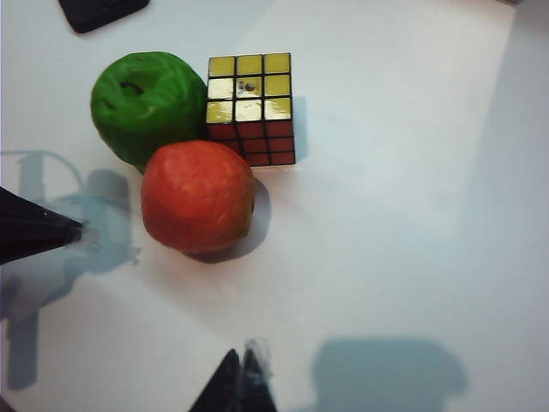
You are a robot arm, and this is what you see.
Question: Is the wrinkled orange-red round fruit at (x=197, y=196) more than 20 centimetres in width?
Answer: No

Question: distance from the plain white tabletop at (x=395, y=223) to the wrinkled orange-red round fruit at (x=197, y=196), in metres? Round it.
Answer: 0.14 metres

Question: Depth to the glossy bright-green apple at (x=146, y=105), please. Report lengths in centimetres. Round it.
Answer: 24 centimetres

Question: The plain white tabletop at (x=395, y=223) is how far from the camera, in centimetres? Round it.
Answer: 28 centimetres

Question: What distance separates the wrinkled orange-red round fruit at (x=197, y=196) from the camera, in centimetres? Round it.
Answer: 21 centimetres

